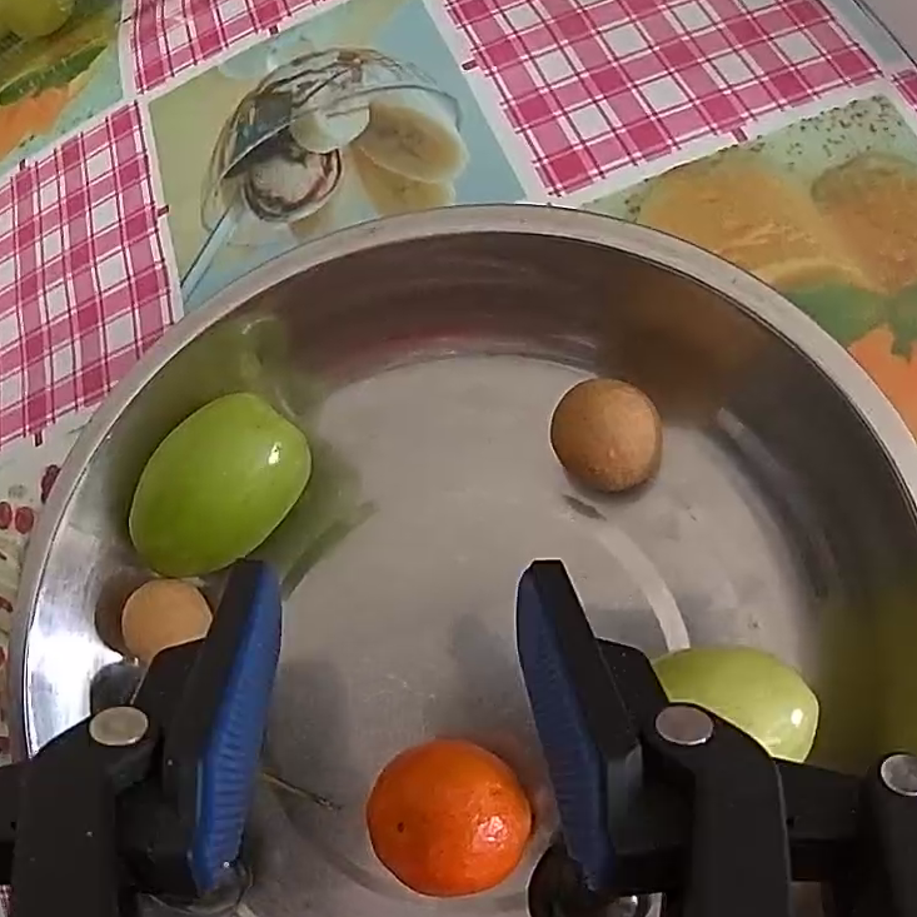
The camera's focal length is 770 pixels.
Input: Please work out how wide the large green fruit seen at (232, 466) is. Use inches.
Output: 1.4
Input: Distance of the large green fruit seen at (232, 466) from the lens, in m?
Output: 0.185
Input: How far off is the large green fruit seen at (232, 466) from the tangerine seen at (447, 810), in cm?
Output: 9.5
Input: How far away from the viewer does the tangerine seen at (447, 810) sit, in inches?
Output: 5.6
